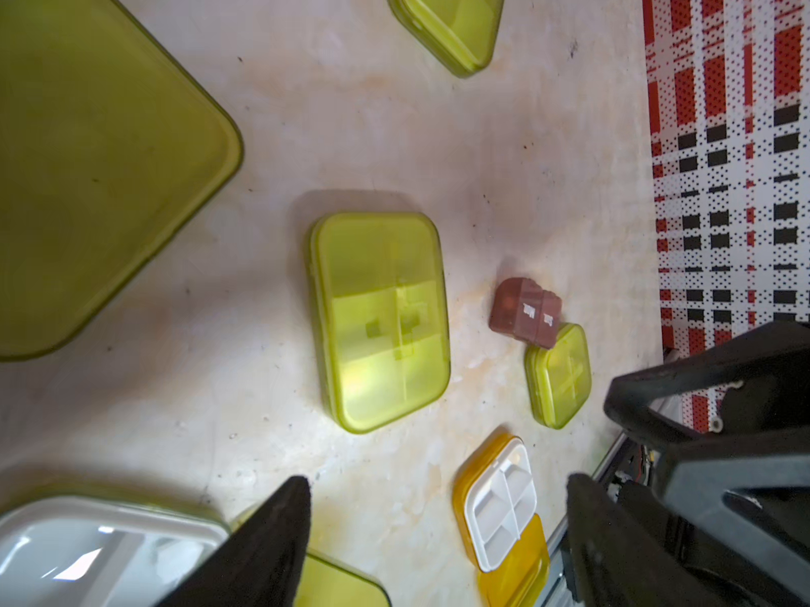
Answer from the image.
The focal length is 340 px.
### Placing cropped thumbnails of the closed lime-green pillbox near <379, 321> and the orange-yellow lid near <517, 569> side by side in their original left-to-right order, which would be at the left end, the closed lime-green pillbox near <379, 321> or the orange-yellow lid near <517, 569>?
The closed lime-green pillbox.

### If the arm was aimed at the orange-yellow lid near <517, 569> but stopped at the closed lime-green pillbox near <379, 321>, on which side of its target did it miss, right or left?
Left.

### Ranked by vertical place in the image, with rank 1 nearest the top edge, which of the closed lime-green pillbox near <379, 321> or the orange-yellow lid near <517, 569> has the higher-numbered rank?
The orange-yellow lid.

